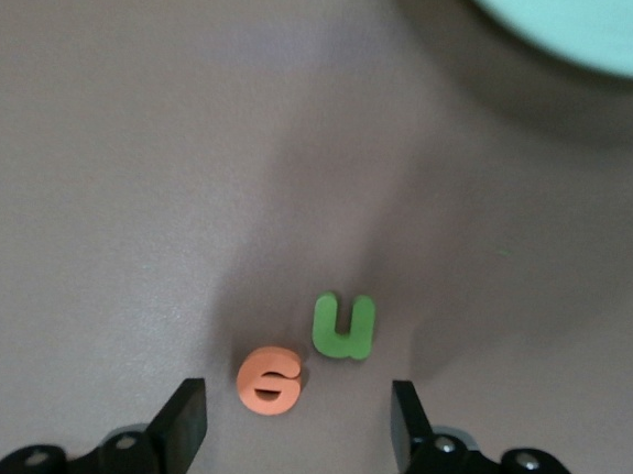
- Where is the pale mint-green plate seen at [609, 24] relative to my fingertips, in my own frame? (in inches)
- right 4.3 in, then up 5.4 in, then back 0.1 in
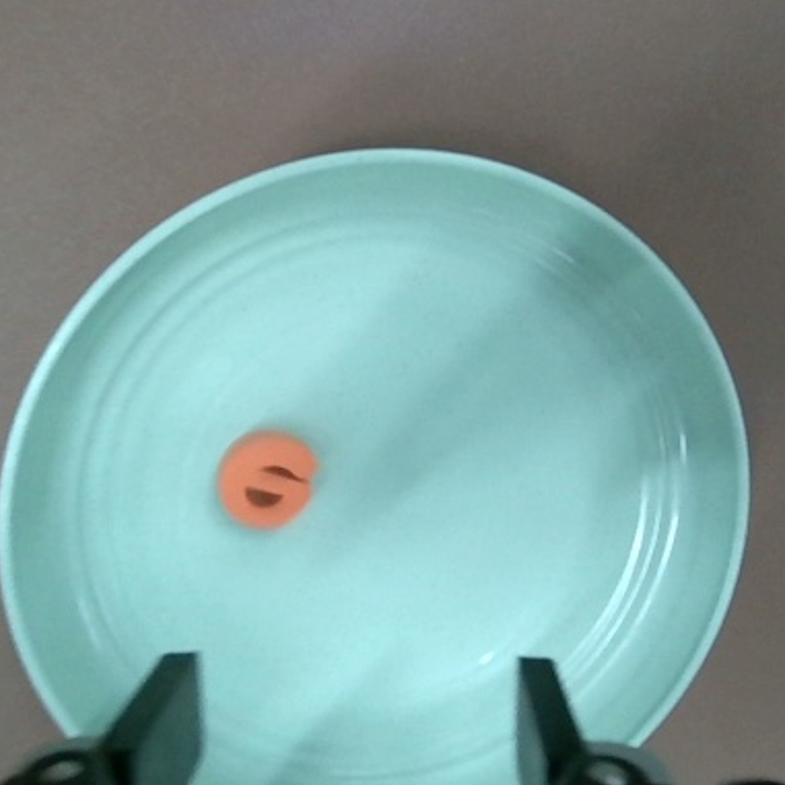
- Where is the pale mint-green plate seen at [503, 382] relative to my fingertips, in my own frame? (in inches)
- right 1.4 in, then up 2.3 in, then forward 2.7 in
